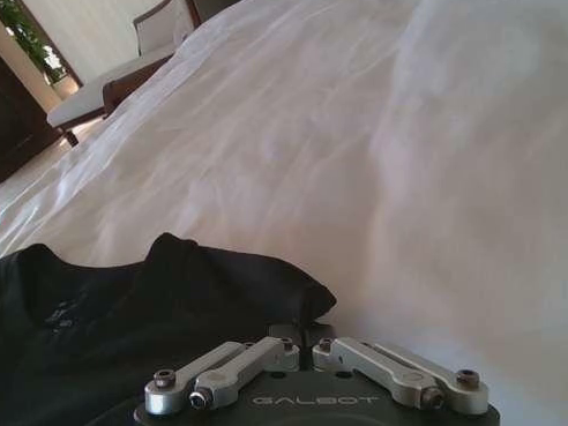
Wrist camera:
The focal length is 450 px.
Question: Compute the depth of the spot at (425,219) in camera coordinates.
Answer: 0.245 m

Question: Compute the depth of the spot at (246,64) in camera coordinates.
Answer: 0.668 m

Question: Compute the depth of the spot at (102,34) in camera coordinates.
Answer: 3.753 m

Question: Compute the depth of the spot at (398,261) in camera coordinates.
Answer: 0.234 m

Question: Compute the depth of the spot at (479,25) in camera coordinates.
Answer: 0.381 m

